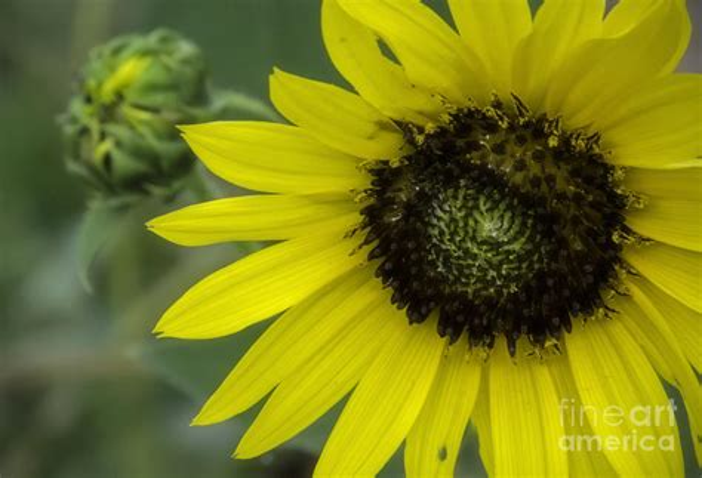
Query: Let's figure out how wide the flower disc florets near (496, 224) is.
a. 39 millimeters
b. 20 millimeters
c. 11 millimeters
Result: a
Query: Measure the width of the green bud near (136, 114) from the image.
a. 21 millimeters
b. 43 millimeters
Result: a
